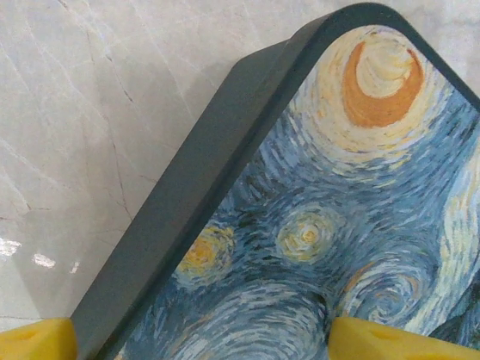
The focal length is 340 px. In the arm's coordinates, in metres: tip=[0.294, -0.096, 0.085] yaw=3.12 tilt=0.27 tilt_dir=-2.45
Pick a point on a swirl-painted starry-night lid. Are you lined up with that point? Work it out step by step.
Swirl-painted starry-night lid: pixel (316, 200)
Where the gripper would land: (202, 335)
Offset right in the picture ≈ 0.027 m
Offset up in the picture ≈ 0.039 m
Picture right, in the arm's axes = (cos(yaw), sin(yaw)) = (cos(3.12), sin(3.12)) = (-1.000, 0.022)
Picture up, in the arm's axes = (-sin(yaw), cos(yaw)) = (-0.022, -1.000)
Move = offset right · picture right + offset up · picture up = 0.027 · (-1.000, 0.022) + 0.039 · (-0.022, -1.000) = (-0.028, -0.038) m
New position = tip + move = (0.294, -0.096) + (-0.028, -0.038) = (0.266, -0.134) m
Length of the move = √((-0.028)² + (-0.038)²) = 0.047 m
Lined up (within 0.02 m)? 0.047 ≥ 0.02, so no
